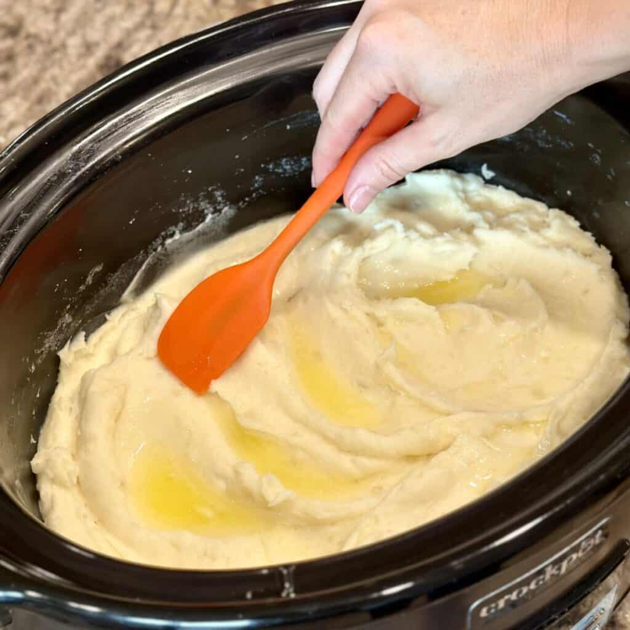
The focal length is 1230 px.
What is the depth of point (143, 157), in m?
0.645
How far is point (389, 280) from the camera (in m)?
0.680
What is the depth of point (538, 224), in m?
0.688
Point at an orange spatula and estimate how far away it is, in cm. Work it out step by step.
Location: (253, 280)
Endpoints: (175, 373), (407, 99)
Span in pixels = √((407 − 175)² + (373 − 99)²) = 359 px
Actual span ≈ 18.5 cm
Distance = focal length × actual span / span in pixels = 1230 × 18.5 / 359 = 63.4 cm
